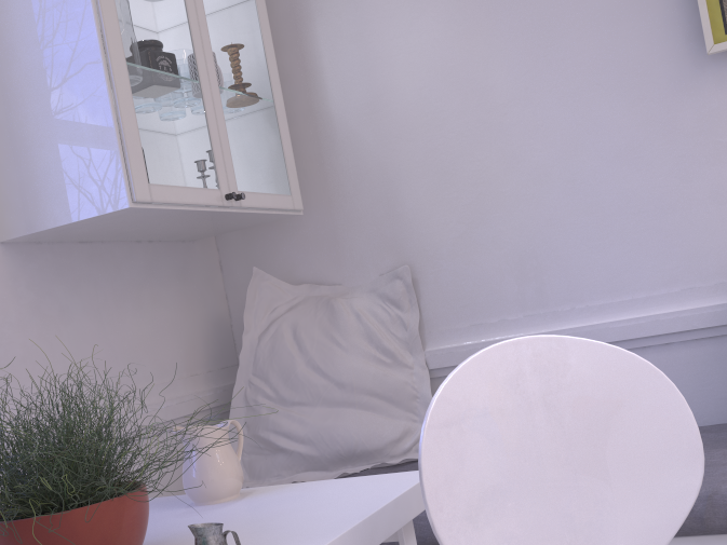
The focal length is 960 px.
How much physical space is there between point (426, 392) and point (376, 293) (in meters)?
0.33

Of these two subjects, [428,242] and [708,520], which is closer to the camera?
[708,520]

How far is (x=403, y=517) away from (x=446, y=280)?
1.32 m

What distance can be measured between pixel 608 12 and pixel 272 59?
3.09ft

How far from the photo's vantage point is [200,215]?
7.91ft

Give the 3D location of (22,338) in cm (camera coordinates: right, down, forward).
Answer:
(-80, 16, 223)

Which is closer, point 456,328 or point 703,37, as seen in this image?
point 703,37

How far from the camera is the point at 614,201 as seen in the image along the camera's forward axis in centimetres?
259

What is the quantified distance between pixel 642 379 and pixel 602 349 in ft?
0.23

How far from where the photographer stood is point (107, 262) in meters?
2.57

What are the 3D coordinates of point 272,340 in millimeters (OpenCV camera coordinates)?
(-265, 199, 2789)

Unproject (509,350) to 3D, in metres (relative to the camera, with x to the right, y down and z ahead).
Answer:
(0.21, 0.11, 1.38)

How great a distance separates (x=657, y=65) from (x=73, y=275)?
5.26 ft

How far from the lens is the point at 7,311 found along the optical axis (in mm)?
2205

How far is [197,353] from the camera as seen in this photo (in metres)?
2.87

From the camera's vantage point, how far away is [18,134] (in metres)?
2.19

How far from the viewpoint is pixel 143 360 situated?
2628mm

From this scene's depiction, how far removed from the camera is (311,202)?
295 cm

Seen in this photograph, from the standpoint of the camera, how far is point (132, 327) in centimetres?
261

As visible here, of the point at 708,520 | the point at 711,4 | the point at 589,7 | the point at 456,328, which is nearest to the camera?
the point at 708,520

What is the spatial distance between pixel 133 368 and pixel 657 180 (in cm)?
148

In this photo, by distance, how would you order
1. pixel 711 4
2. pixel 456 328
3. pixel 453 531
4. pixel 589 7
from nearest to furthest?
pixel 453 531
pixel 711 4
pixel 589 7
pixel 456 328
